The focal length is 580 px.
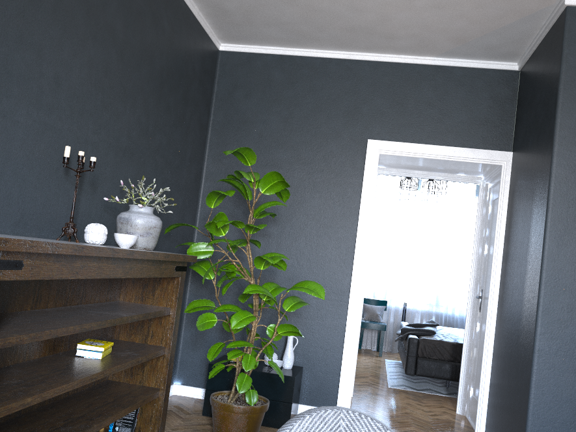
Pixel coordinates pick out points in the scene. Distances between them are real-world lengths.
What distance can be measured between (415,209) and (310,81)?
5.14 meters

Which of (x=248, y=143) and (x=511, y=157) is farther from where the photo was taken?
(x=248, y=143)

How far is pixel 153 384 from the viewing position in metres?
3.40

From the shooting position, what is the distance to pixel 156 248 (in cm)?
410

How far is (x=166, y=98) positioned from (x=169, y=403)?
2.32m

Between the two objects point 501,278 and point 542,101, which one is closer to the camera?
point 542,101

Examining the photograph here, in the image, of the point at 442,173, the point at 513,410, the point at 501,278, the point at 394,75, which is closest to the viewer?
the point at 513,410

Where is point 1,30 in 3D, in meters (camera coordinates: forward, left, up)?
(2.27, 1.12, 0.73)

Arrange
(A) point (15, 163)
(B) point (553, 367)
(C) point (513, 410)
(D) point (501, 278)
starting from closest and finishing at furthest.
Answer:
(A) point (15, 163), (B) point (553, 367), (C) point (513, 410), (D) point (501, 278)

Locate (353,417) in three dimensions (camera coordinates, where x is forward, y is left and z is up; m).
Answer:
(1.59, -0.18, -0.56)

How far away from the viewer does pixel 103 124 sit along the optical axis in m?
3.16

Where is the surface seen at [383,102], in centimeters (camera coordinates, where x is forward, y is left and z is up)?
(477, -79, 94)

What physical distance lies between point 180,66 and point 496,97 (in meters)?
2.49

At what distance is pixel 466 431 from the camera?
4.74m

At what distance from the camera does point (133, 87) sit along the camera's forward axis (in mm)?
3468

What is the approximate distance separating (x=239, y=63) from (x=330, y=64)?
0.79 m

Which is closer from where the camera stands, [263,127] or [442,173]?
[263,127]

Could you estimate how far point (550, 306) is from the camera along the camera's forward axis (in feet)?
11.0

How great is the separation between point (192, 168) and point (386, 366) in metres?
4.23

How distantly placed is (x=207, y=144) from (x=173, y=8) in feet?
4.26

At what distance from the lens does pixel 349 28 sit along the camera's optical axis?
4.37 m

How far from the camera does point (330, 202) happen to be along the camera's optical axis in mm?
4755

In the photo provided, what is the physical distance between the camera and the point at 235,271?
12.3 feet
